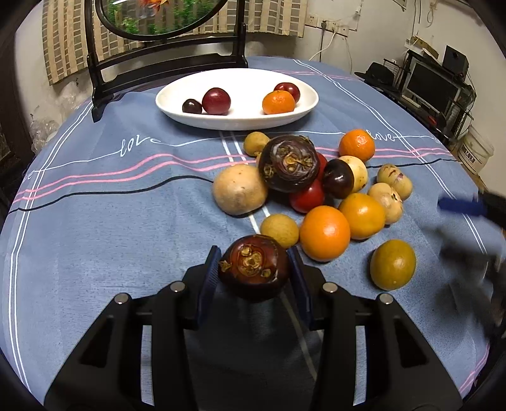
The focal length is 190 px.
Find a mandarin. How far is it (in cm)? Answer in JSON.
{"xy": [324, 234], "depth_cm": 11.6}
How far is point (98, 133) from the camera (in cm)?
23.3
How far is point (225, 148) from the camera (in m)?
0.211
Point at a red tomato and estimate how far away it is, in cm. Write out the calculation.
Location: (303, 201)
Opposite edges: (292, 207), (322, 189)
Size in the image = √((322 − 292)² + (207 − 189)²) = 35 px
Physical size ≈ 2.8 cm
Distance = focal length × physical size ÷ size in the image = 190 × 2.8 ÷ 35 = 15.2 cm
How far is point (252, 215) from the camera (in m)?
0.160
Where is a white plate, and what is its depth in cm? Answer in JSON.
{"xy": [246, 86], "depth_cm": 32.9}
